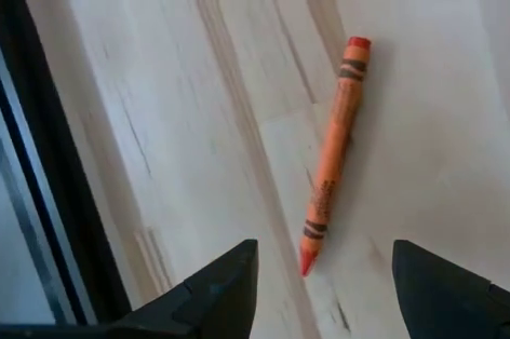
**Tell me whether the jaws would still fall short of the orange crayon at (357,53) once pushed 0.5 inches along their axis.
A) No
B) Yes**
B)

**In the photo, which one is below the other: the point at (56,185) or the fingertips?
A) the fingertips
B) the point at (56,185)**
A)

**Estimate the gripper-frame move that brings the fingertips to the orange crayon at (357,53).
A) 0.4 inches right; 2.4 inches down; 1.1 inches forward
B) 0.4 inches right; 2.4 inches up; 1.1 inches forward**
B)

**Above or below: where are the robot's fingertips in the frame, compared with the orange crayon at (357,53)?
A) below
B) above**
A)

